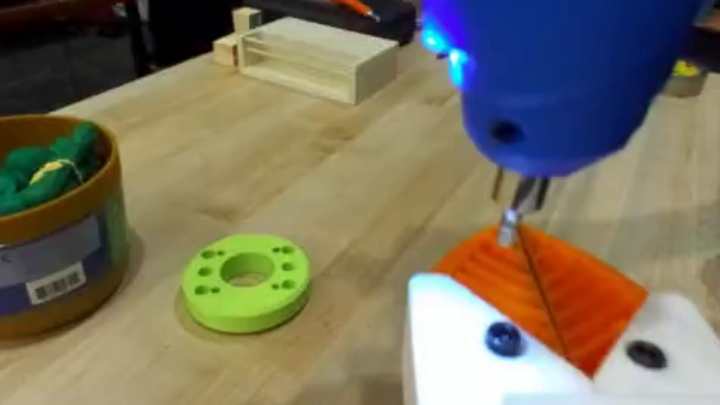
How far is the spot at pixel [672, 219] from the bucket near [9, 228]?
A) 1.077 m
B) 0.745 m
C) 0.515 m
C) 0.515 m
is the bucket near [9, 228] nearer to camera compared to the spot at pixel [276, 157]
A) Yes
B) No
A) Yes
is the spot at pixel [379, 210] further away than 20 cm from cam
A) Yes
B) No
A) Yes
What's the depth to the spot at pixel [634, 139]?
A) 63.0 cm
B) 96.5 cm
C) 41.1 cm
A) 63.0 cm
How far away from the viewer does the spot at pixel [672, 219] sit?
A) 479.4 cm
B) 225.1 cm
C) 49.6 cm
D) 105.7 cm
C) 49.6 cm
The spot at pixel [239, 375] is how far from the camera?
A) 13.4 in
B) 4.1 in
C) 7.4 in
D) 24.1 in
A) 13.4 in
